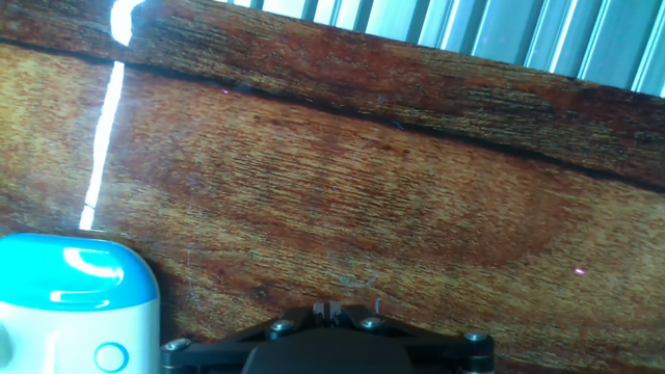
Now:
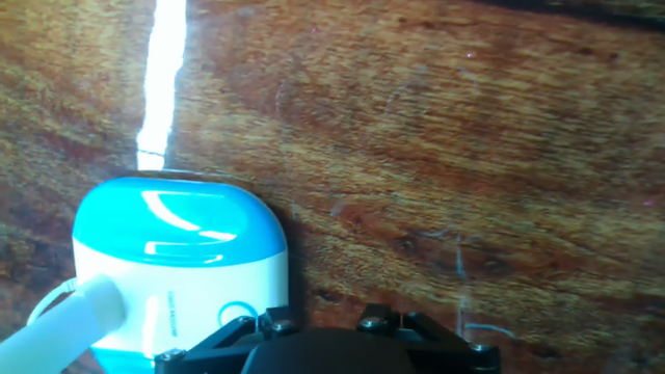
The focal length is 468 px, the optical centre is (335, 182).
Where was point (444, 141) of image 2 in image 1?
[289, 210]
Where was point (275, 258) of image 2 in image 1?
[149, 304]
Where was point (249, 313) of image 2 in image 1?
[121, 352]
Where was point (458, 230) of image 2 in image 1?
[300, 281]
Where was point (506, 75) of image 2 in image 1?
[332, 162]
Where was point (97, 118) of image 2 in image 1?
[4, 182]
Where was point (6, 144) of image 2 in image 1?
out of view
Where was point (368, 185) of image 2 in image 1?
[230, 243]
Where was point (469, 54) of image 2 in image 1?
[305, 145]
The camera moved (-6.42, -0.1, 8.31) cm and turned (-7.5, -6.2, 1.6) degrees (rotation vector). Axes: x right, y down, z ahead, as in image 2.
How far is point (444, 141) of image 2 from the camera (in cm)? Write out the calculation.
In image 1: (289, 210)
Lens distortion: small
Corrected for the turn = (289, 210) rotated by (7.5, 6.2, -1.6) degrees = (340, 149)
Shift in x = 340 - 444 = -104 px
Pixels from centre = 340 - 335 = 5 px
Depth = (focal length * move right - pixels from centre * move ahead) / shift = (468 * (-6.42) - 5 * 8.31) / (-104) = (-3004.56 - 41.55) / (-104) = -3046.11 / (-104) = 29.3 cm
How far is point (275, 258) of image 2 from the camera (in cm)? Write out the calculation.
In image 1: (149, 304)
Lens distortion: small
Corrected for the turn = (149, 304) rotated by (7.5, 6.2, -1.6) degrees = (212, 241)
Shift in x = 212 - 275 = -63 px
Pixels from centre = 212 - 335 = -123 px
Depth = (focal length * move right - pixels from centre * move ahead) / shift = (468 * (-6.42) - (-123) * 8.31) / (-63) = (-3004.56 - (-1022.13)) / (-63) = -1982.43 / (-63) = 31.5 cm
